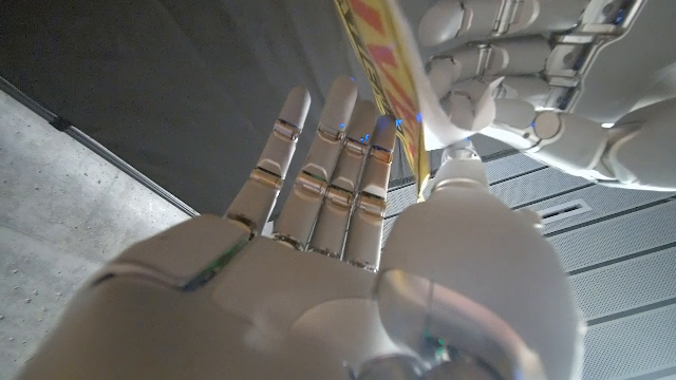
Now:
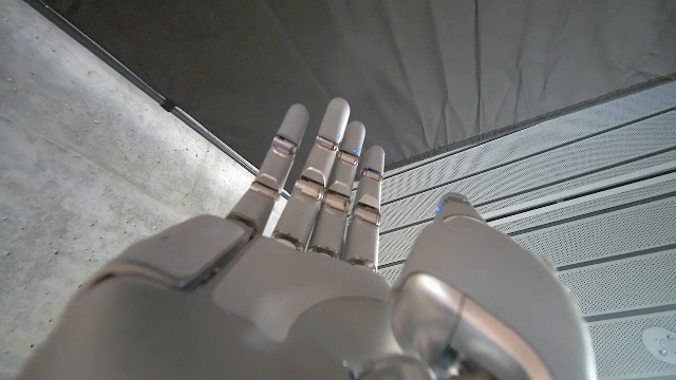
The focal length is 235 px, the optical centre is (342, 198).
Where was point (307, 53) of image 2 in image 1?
[231, 88]
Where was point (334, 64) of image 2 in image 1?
[260, 102]
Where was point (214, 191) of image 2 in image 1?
[119, 224]
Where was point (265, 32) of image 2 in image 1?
[183, 63]
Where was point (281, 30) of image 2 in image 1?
[201, 63]
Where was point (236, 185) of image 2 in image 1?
[150, 216]
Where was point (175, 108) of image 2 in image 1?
[71, 127]
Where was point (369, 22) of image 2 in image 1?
[292, 68]
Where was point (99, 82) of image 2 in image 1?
out of view
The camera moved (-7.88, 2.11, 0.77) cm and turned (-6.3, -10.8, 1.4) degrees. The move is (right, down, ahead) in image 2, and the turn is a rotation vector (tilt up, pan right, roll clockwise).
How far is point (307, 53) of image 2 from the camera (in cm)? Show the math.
In image 1: (231, 88)
Lens distortion: small, but non-square pixels can throw off triangulation
Depth ≈ 54.3 cm
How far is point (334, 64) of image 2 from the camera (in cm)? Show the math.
In image 1: (260, 102)
Lens distortion: small, but non-square pixels can throw off triangulation
Depth ≈ 56.8 cm
